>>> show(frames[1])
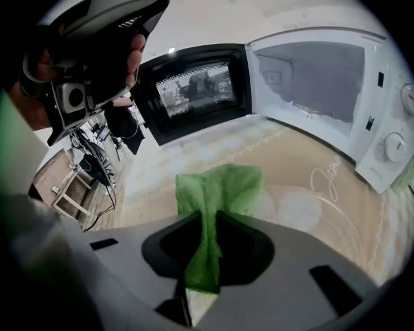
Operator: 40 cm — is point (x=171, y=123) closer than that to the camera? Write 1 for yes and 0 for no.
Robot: 1
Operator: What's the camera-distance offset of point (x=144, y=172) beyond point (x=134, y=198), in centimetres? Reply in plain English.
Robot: Something like 5.9 cm.
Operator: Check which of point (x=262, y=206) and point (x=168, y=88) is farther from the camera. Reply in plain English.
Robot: I'd go with point (x=168, y=88).
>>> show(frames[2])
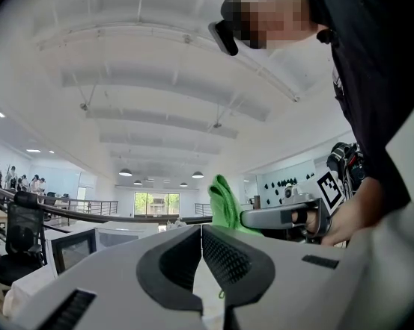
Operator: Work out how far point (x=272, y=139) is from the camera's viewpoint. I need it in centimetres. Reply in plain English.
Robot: 309.2 cm, roughly.
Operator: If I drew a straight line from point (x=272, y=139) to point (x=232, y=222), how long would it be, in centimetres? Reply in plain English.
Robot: They're about 360.5 cm apart.
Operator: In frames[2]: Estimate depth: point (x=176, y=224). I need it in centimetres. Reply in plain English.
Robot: 72.4 cm.
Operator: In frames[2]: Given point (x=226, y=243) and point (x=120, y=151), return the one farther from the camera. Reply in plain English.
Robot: It's point (x=120, y=151).
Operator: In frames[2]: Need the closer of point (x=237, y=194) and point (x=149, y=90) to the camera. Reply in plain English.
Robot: The nearer one is point (x=149, y=90).
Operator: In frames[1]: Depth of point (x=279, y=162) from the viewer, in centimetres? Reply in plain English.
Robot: About 15.9 cm from the camera.
